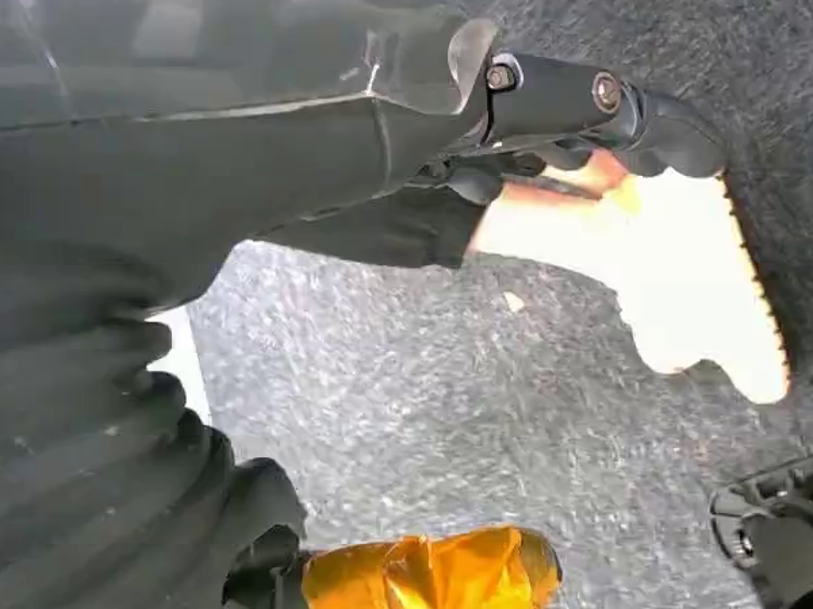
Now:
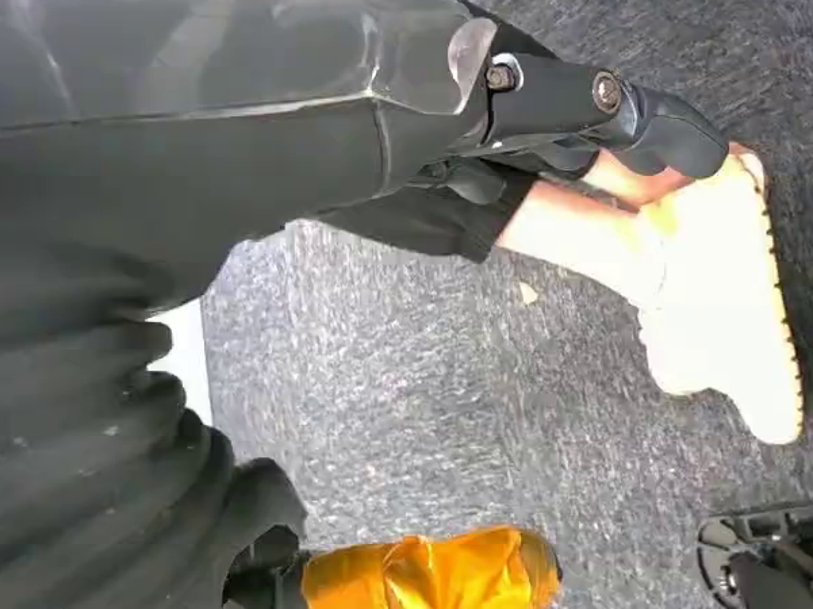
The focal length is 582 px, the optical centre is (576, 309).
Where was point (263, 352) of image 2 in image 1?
[266, 404]
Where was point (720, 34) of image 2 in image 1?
[658, 25]
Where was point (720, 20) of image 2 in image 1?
[656, 13]
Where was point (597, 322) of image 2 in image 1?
[584, 318]
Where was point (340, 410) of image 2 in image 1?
[349, 448]
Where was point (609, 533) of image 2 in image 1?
[625, 523]
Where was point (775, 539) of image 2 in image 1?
[783, 495]
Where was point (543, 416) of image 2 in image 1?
[545, 418]
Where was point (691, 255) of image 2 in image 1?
[657, 229]
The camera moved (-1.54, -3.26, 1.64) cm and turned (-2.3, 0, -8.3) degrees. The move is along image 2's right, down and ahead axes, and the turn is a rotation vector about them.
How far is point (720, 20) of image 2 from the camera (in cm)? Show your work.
Match in image 1: (656, 13)
Lens distortion: small
Corrected for the turn = (656, 13) rotated by (2.3, 0, 8.3) degrees = (702, -2)
Disparity in y = -2 - 20 = -22 px
Pixels from centre = -2 - 309 = -311 px
Depth = (focal length * move down - pixels from centre * move ahead) / disparity = (582 * (-3.26) - (-311) * 1.64) / (-22) = (-1897.32 - (-510.04)) / (-22) = -1387.28 / (-22) = 63.1 cm
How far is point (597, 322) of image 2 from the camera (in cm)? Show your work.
Match in image 1: (584, 318)
Lens distortion: small
Corrected for the turn = (584, 318) rotated by (2.3, 0, 8.3) degrees = (584, 296)
Disparity in y = 296 - 322 = -26 px
Pixels from centre = 296 - 309 = -13 px
Depth = (focal length * move down - pixels from centre * move ahead) / disparity = (582 * (-3.26) - (-13) * 1.64) / (-26) = (-1897.32 - (-21.32)) / (-26) = -1876 / (-26) = 72.2 cm
